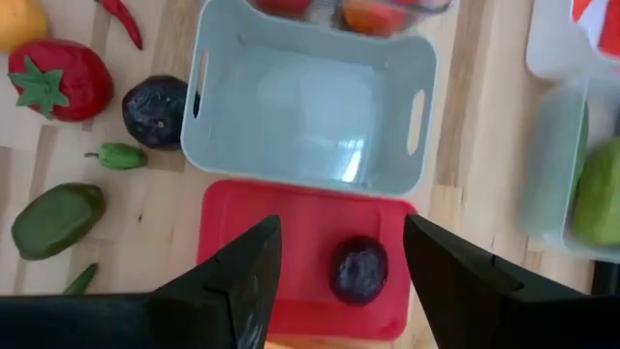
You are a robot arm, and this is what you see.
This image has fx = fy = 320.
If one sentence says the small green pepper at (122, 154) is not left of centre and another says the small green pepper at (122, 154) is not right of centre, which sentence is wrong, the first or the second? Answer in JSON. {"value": "the first"}
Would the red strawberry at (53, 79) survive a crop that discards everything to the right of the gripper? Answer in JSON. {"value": "yes"}
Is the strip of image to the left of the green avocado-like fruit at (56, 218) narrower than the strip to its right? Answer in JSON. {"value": "yes"}
